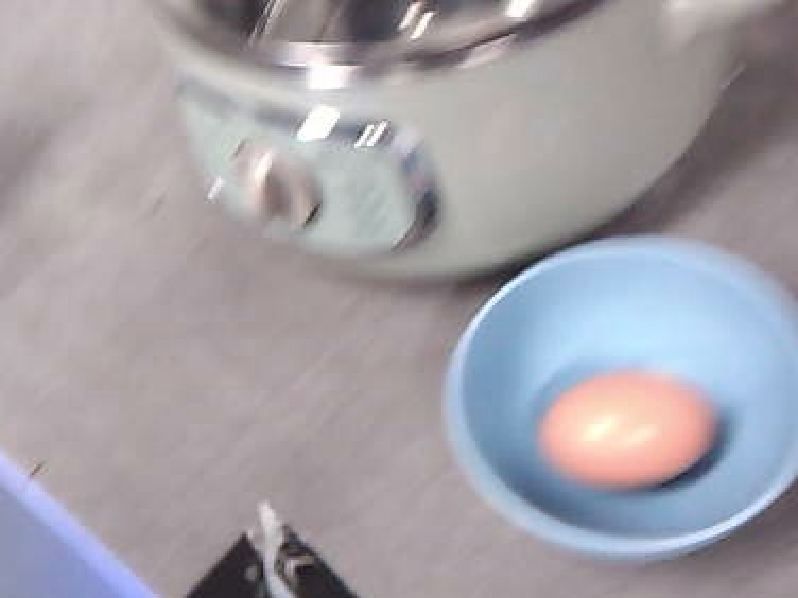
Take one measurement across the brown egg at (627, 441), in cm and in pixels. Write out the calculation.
Actual span ≈ 4.5 cm
Edge pixels: (627, 370), (627, 490)
Apparent span = 490 − 370 = 120 px
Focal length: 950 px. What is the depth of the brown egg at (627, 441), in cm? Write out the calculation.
Depth = focal length × actual span ÷ apparent span = 950 × 4.5 ÷ 120 = 35.6 cm
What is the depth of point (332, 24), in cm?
47.4
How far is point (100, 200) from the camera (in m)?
0.533
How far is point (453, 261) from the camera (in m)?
0.403
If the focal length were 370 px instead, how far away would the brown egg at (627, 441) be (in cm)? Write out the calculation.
Depth = focal length × actual span ÷ apparent span = 370 × 4.5 ÷ 120 = 13.9 cm
